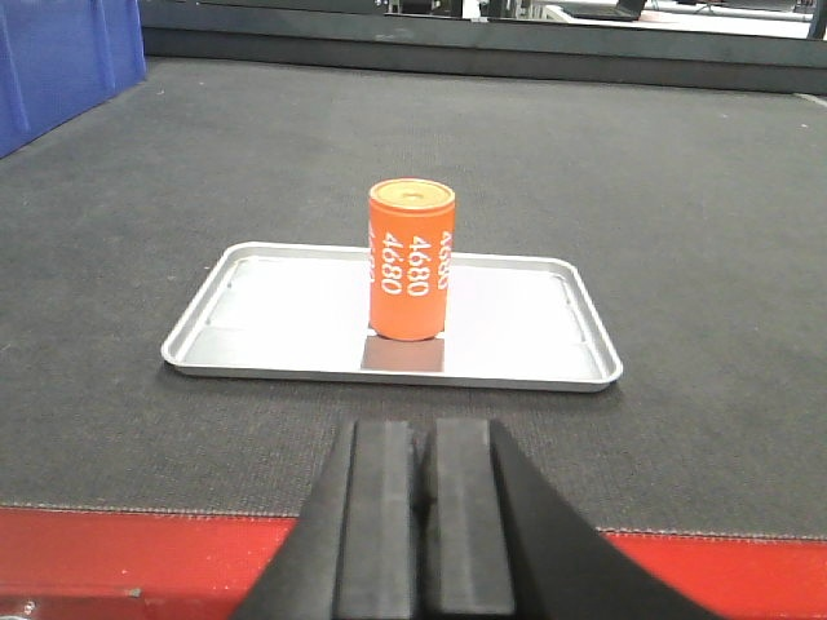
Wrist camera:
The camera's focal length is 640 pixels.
which direction in depth does the orange capacitor travel to get to the blue bin located at [70, 52]: farther from the camera or closer to it? Answer in JSON.
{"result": "farther"}
Suppose the fingers open to 10 centimetres. Is the orange capacitor narrow enough to slip between them? Answer in JSON.
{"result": true}
To get to the orange capacitor in this view, which way must the blue bin located at [70, 52] slide, left or right? Answer in JSON.
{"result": "right"}
